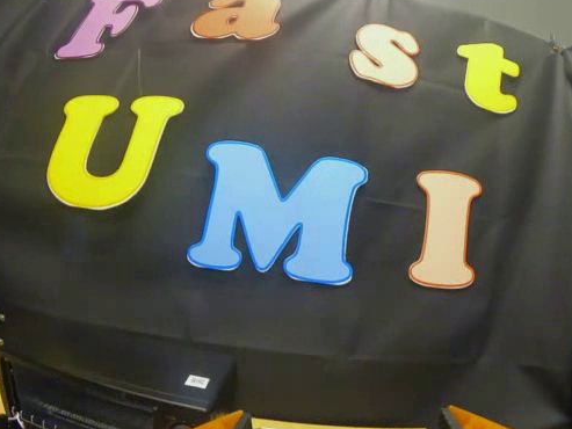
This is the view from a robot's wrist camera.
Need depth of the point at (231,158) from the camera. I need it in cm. 78.4 centimeters
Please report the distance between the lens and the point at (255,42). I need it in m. 0.871 meters
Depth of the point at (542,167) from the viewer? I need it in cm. 81.1 centimeters
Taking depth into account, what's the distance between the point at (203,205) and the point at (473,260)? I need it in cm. 60.4 centimeters
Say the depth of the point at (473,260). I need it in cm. 74.7 centimeters
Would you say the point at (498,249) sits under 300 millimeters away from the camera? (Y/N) N
